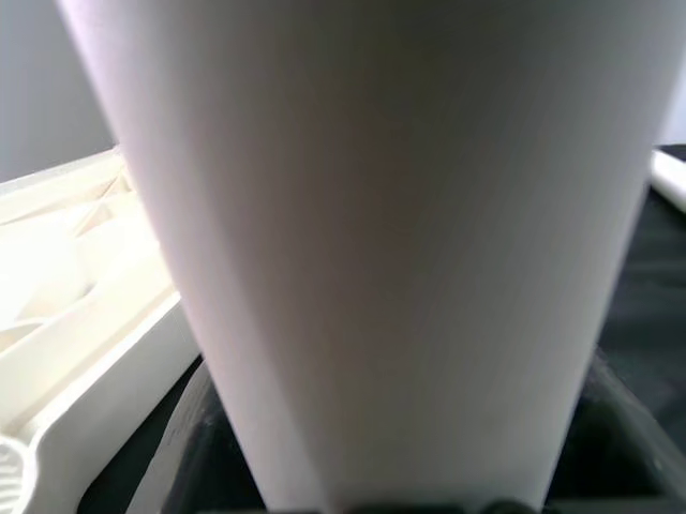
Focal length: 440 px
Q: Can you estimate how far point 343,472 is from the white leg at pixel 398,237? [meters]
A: 0.037
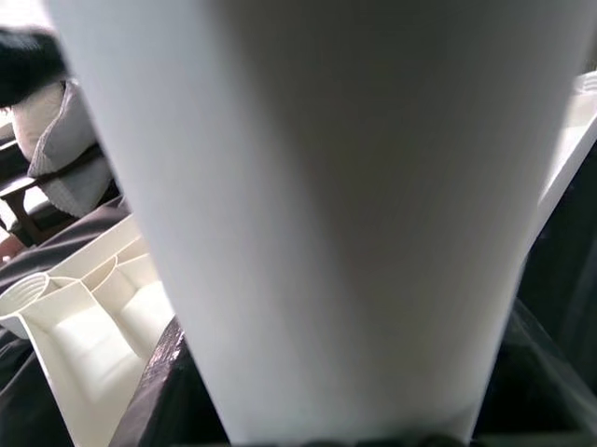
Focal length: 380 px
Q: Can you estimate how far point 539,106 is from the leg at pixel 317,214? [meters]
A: 0.030
